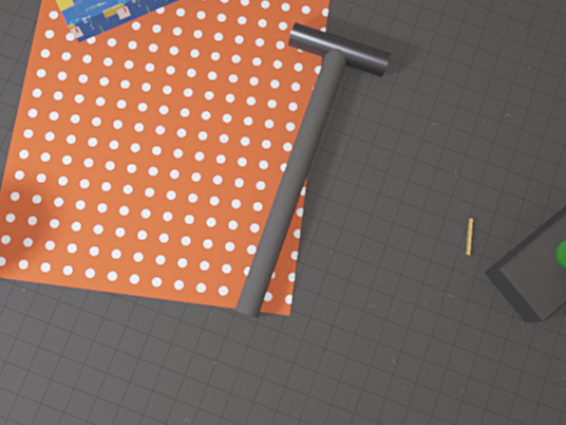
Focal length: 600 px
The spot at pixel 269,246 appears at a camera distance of 61.1 cm.
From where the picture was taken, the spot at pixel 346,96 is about 67.1 cm away.
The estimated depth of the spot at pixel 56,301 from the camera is 62.2 cm.
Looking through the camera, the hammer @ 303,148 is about 63.1 cm away.
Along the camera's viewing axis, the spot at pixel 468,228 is 64.4 cm out.
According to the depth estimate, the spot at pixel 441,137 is 66.5 cm from the camera.
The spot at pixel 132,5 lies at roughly 65.5 cm from the camera.
